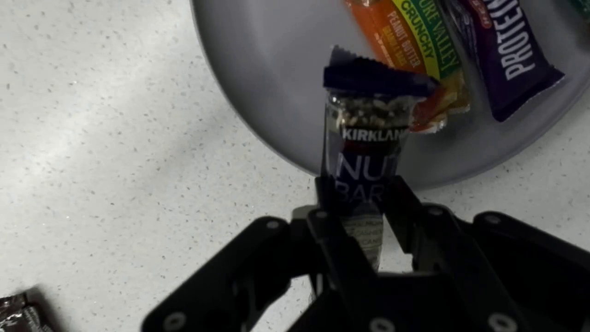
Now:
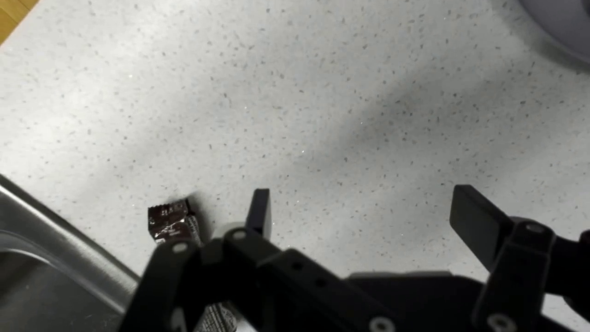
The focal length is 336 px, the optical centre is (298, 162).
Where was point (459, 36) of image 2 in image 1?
[237, 160]
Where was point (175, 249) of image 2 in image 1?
on the gripper
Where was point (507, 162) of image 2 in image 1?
hidden
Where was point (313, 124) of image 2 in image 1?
[128, 230]
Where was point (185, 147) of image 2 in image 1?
[22, 248]
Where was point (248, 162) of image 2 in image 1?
[79, 260]
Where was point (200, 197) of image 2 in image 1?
[43, 288]
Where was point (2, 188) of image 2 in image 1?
out of view
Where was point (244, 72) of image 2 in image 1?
[60, 190]
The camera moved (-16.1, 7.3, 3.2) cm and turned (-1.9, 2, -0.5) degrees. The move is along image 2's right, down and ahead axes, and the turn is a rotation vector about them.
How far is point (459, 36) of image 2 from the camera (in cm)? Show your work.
In image 1: (237, 160)
Lens distortion: small
Corrected for the turn = (237, 160) rotated by (1.9, -2, 0.5) degrees = (225, 148)
Shift in x = 225 - 459 = -234 px
Pixels from centre = 225 - 298 = -73 px
Depth = (focal length · move right - pixels from centre · move ahead) / shift = (336 · (-16.1) - (-73) · 3.2) / (-234) = (-5409.6 - (-233.6)) / (-234) = -5176 / (-234) = 22.1 cm
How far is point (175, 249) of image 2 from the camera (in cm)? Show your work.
In image 1: it moves with the camera, so can't triangulate
Depth by eye ≈ 10.6 cm
